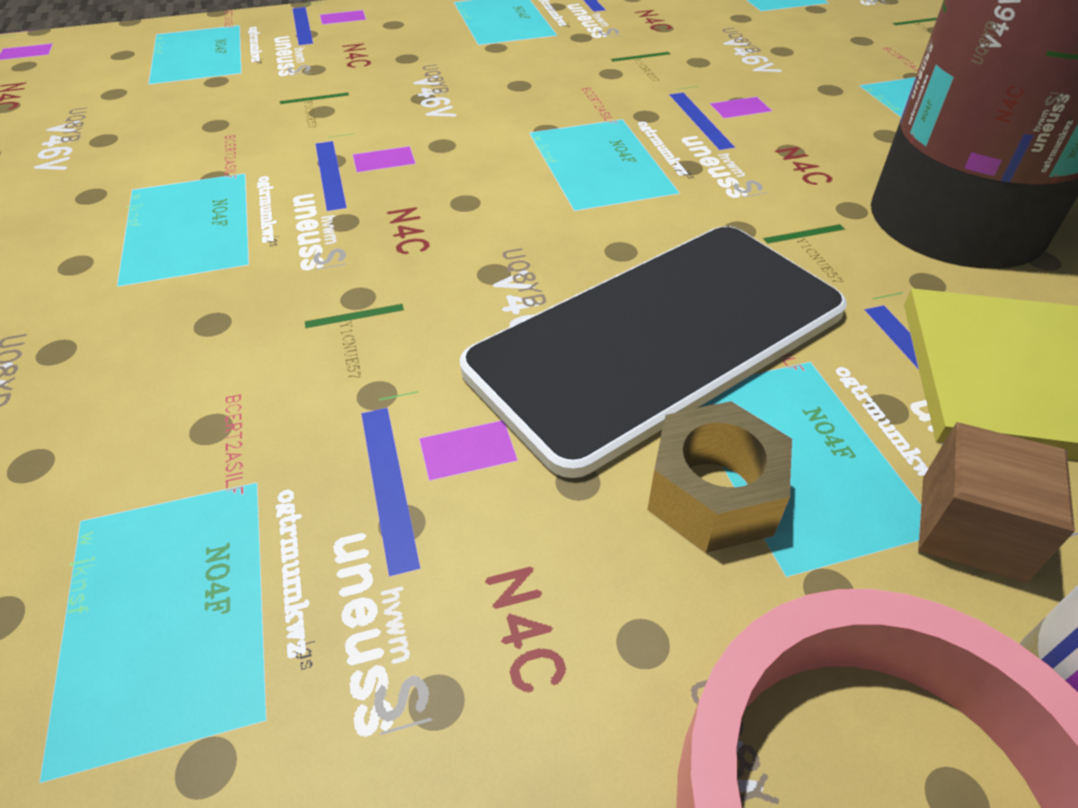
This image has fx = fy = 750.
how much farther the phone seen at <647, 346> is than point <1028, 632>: 6.7 centimeters
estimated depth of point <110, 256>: 32.5 centimeters
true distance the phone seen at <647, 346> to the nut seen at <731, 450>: 5.4 centimeters
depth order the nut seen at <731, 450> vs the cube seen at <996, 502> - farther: the nut
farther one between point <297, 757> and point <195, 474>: point <195, 474>
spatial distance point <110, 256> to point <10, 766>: 21.6 centimeters
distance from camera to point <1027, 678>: 17.1 centimeters
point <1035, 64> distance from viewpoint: 25.8 centimeters
